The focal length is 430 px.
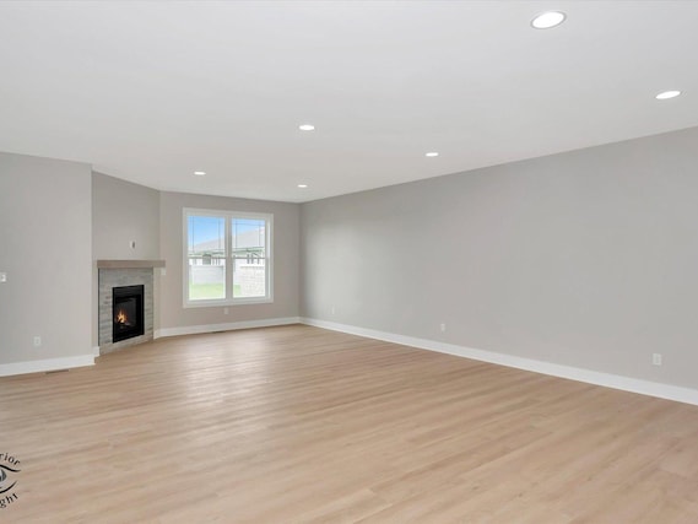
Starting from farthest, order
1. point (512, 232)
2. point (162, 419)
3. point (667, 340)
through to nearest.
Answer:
point (512, 232), point (667, 340), point (162, 419)

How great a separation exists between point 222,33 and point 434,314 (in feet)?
16.9

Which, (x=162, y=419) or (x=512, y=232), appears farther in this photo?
(x=512, y=232)

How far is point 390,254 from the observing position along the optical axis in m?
7.36

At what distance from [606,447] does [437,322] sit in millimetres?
3512

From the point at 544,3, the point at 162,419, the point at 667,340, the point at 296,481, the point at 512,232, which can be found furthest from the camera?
the point at 512,232

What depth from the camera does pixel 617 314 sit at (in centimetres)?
468

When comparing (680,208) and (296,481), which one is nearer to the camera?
(296,481)

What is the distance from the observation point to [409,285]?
23.0 feet

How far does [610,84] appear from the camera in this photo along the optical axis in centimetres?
311

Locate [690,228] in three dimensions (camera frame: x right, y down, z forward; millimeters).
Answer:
(3274, -318, 4200)

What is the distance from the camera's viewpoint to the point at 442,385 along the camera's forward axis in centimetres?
471

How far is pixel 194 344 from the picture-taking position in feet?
23.0

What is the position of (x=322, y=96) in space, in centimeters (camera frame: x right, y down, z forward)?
(-21, -125, 327)

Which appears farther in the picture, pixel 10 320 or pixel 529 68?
pixel 10 320

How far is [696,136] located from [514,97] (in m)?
2.19

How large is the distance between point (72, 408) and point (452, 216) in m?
5.13

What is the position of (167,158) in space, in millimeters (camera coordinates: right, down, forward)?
(-2243, -1271, 5311)

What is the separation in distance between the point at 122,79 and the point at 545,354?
5.17 m

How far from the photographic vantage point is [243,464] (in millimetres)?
2860

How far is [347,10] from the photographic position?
214 centimetres

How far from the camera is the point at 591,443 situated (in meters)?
3.21

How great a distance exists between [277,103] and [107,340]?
484cm
